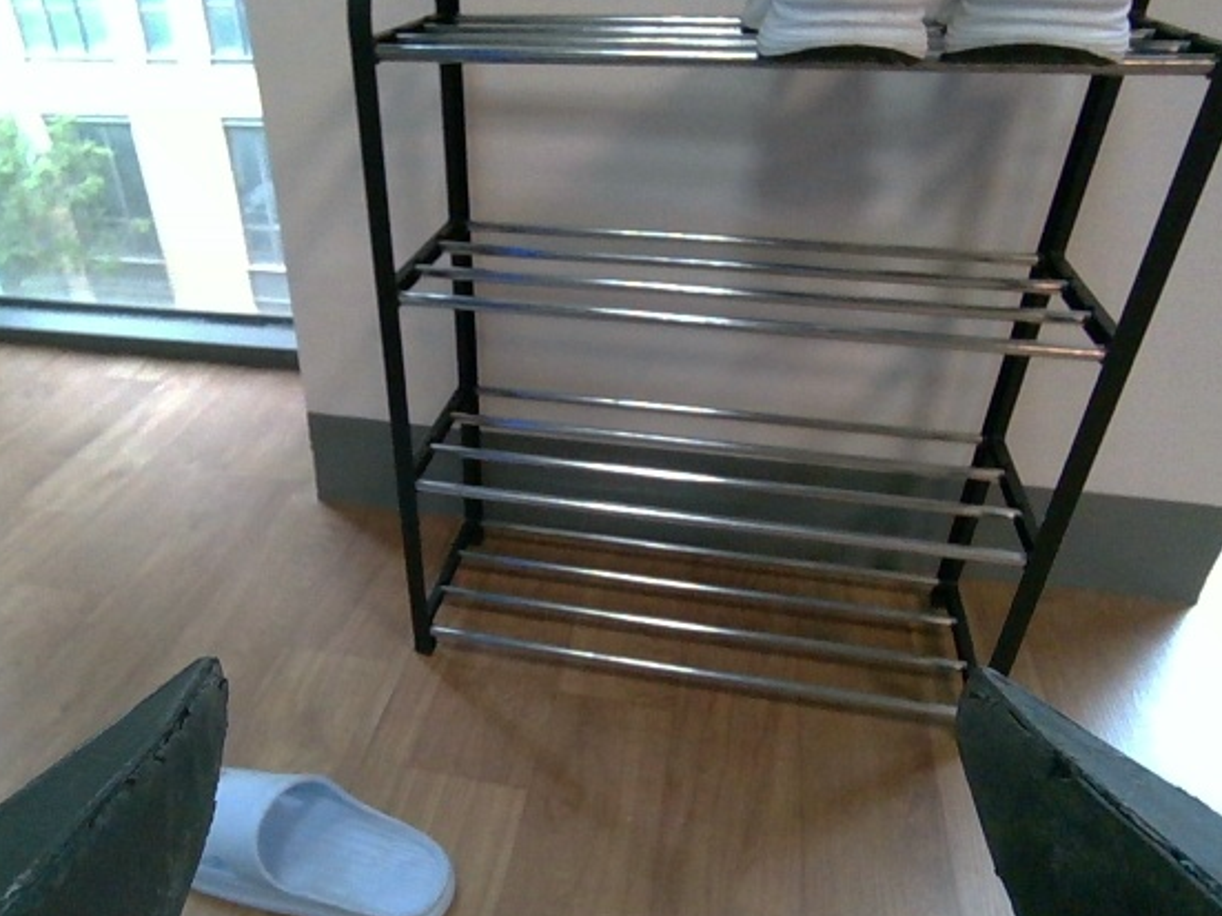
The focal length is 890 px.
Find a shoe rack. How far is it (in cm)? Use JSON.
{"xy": [504, 449], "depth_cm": 93.5}
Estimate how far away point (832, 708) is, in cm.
78.3
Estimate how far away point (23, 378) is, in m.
1.361
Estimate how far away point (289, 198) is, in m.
0.862
